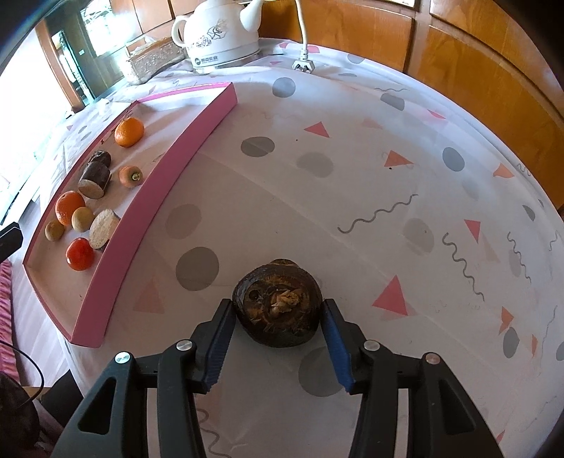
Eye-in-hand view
Looking at the point at 345,147 and the point at 173,118, what sits nearer the lens is the point at 345,147.
From the lens, the point at 309,62 is about 9.3 inches away.
Of the point at 415,119 and the point at 407,350, nearest the camera position is the point at 407,350.
The image puts the point at 206,309 at a depth of 5.0 inches.
The actual distance between the point at 407,350 and the point at 206,309 is close to 5.2 inches.
Along the camera's viewing axis, the point at 225,108 is 8.0 inches out.
